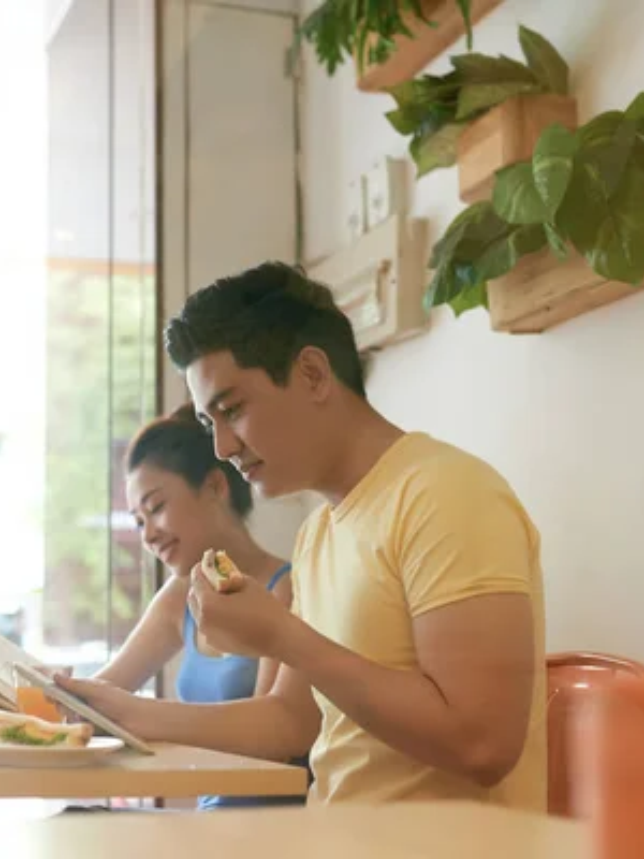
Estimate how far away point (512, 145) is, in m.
1.94
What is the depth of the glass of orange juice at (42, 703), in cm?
151.4
